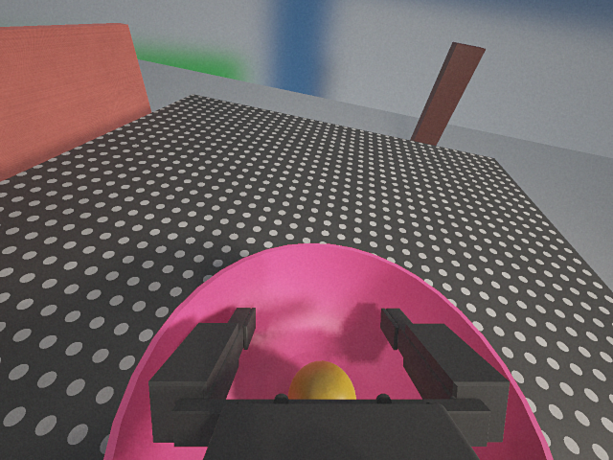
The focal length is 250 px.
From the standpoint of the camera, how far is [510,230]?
1.127 feet

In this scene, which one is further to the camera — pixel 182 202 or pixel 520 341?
pixel 182 202

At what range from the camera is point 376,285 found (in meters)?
0.19

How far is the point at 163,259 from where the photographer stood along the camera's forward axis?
228 millimetres

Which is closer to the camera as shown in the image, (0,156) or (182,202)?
(182,202)

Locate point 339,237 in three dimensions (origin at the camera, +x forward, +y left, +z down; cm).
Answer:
(28.4, -3.8, 0.8)

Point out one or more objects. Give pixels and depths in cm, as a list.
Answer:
- bowl (307, 327): 19.1 cm

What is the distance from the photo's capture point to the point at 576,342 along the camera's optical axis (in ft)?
0.74

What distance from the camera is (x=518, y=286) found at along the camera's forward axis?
0.27 meters

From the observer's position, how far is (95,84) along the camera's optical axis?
47.6cm

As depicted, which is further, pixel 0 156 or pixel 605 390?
pixel 0 156

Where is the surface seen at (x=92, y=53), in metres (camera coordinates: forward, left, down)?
(0.458, 0.398, -0.329)

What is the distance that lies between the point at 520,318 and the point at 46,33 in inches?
29.20

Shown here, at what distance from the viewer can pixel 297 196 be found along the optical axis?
0.33 meters

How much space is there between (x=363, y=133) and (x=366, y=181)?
20.6 centimetres

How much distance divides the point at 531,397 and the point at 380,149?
0.41 metres

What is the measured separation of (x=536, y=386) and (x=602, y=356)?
3.49 inches

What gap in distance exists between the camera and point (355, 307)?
0.636 feet
